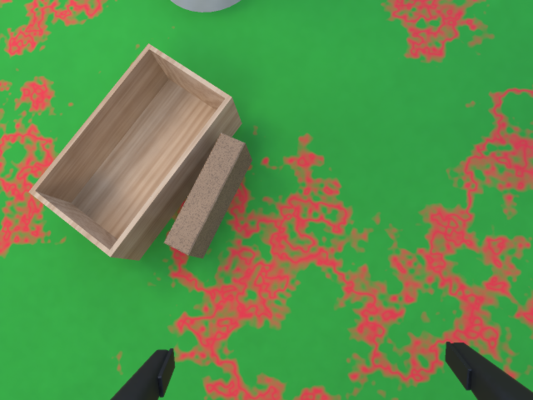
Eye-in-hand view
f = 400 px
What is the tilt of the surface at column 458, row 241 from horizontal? 0°.
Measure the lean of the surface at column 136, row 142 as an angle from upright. 90°.
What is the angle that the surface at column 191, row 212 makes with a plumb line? 90°.
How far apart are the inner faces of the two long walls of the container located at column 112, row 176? 65 millimeters.
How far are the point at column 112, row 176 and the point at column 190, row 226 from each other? 90 millimeters.
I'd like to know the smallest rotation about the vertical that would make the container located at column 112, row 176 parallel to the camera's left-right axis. 54°.
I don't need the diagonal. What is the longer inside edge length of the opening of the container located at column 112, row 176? 120 millimeters.
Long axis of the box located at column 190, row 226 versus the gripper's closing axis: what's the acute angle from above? 63°.
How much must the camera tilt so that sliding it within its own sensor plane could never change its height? 13°.
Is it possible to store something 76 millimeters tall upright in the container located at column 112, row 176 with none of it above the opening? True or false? False.
